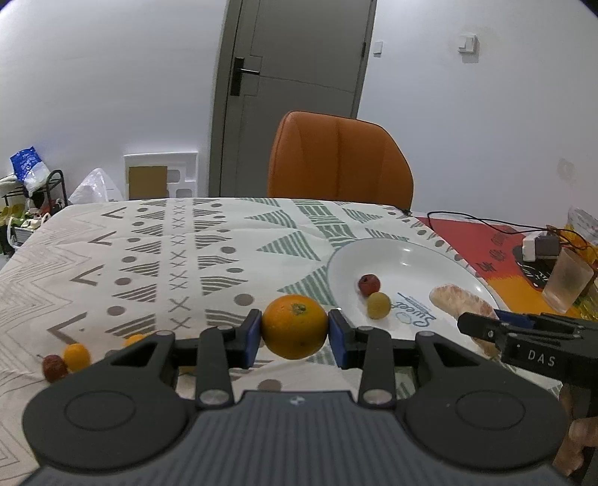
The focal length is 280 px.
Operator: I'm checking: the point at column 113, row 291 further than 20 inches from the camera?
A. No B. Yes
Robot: A
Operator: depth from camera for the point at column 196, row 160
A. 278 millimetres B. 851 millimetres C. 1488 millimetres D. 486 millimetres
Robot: C
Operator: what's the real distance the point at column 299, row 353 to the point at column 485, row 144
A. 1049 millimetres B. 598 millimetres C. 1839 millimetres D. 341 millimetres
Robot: A
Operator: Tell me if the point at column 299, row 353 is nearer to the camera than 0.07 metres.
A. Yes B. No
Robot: B
